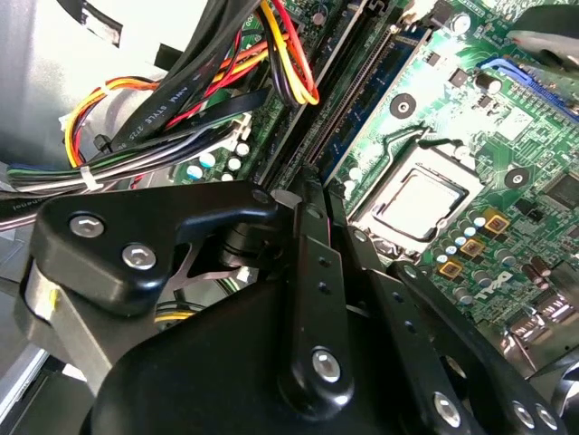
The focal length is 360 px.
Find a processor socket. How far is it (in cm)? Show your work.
Pixel: (429, 188)
Opposite edges: (386, 240), (452, 158)
Size in the image = √((452 − 386)² + (240 − 158)²) = 105 px
Physical size ≈ 5.4 cm
Depth = focal length × physical size ÷ size in the image = 360 × 5.4 ÷ 105 = 18.5 cm
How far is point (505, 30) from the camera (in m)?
0.146
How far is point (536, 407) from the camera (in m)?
0.082
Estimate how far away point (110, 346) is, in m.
0.063
